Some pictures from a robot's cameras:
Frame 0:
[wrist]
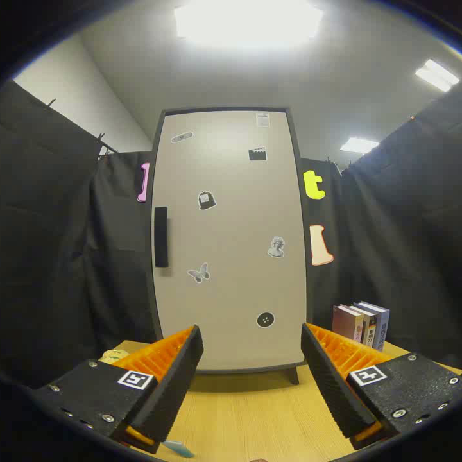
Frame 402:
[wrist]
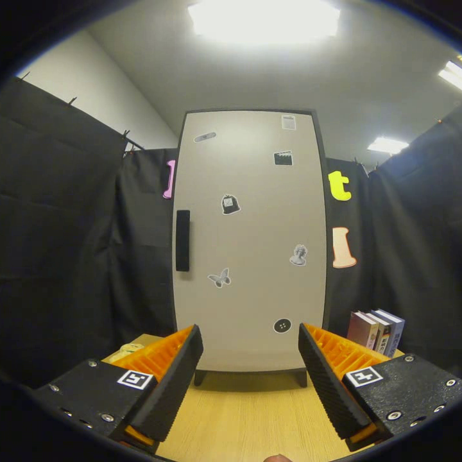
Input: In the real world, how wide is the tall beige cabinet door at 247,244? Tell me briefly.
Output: The tall beige cabinet door at 247,244: about 349 millimetres.
